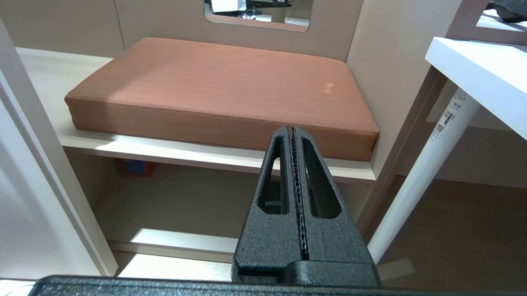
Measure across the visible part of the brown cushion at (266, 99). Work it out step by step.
Actual span ≈ 64.9 cm
Endpoints: (84, 79), (369, 111)
Span in the image = sqrt((369 - 84)^2 + (111 - 79)^2) = 287 px
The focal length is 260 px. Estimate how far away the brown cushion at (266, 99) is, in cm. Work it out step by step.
Depth = focal length * actual span / span in the image = 260 * 64.9 / 287 = 58.8 cm
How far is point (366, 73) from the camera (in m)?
0.677
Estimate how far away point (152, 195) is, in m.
0.873
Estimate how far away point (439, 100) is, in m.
0.434
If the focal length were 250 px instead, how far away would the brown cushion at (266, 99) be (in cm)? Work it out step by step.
Depth = focal length * actual span / span in the image = 250 * 64.9 / 287 = 56.5 cm
